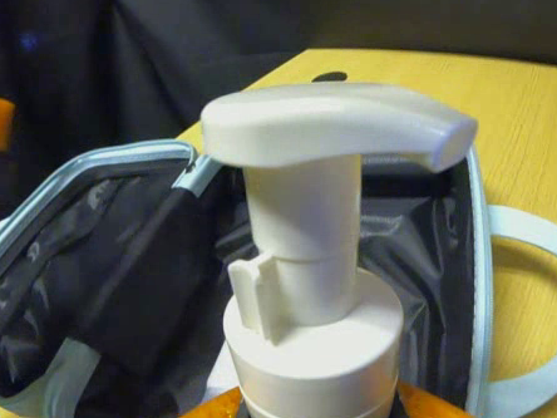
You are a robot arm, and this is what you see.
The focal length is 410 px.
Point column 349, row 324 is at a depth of 9.2 cm.
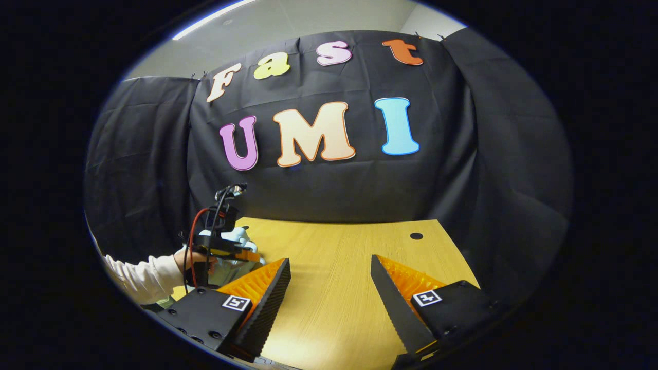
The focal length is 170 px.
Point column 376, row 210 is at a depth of 75.0 cm.
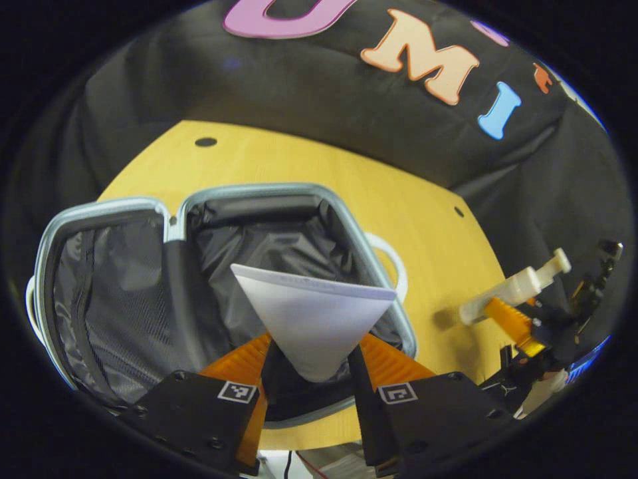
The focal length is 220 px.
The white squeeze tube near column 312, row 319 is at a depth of 8.6 cm.
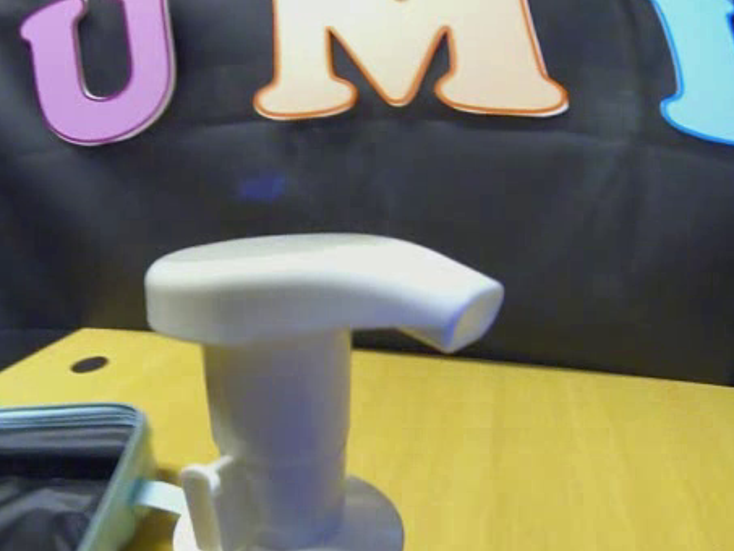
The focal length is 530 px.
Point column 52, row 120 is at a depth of 68.1 cm.
